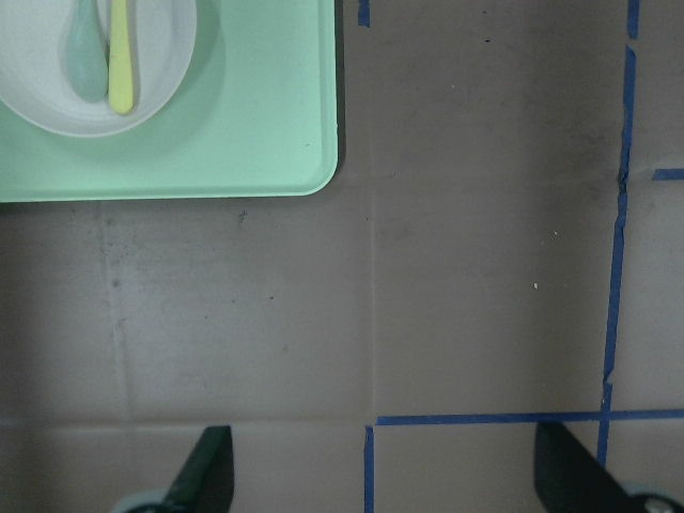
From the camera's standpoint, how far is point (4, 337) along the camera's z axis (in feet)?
1.60

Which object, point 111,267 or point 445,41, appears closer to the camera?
point 445,41

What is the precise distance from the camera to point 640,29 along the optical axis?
1.438 feet

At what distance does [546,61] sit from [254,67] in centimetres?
26.0

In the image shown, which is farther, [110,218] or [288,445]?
[288,445]

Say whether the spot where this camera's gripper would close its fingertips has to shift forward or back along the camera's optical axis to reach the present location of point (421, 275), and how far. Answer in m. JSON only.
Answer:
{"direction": "forward", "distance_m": 0.316}

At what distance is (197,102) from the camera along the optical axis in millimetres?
447

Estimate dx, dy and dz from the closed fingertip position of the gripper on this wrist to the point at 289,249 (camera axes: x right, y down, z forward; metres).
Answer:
(-0.064, -0.064, 0.312)

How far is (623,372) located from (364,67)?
1.273ft

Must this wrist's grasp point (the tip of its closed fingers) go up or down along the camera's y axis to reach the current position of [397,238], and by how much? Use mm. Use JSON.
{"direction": "up", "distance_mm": 74}

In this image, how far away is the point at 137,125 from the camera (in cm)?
45.1

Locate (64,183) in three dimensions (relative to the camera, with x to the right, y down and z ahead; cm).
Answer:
(-25.9, -6.8, 45.9)

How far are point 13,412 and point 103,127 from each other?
30.4 centimetres

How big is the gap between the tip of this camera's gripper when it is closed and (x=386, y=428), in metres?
0.36

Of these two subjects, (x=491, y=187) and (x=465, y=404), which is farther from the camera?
(x=465, y=404)

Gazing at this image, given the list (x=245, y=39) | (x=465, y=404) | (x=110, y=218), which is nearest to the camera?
(x=245, y=39)

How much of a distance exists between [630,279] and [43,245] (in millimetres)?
562

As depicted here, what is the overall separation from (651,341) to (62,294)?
0.58 meters

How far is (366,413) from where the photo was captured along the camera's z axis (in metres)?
0.50

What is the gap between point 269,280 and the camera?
47.7cm

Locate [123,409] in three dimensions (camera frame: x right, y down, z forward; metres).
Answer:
(-0.223, 0.155, 0.501)

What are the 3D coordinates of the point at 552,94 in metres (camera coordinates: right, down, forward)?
(0.187, -0.146, 0.448)

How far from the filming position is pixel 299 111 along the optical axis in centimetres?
44.9

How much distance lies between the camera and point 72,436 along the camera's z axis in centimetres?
50.7

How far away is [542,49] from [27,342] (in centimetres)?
56.1

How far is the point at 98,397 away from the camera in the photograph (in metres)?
0.50

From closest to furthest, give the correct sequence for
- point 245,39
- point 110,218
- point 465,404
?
1. point 245,39
2. point 110,218
3. point 465,404
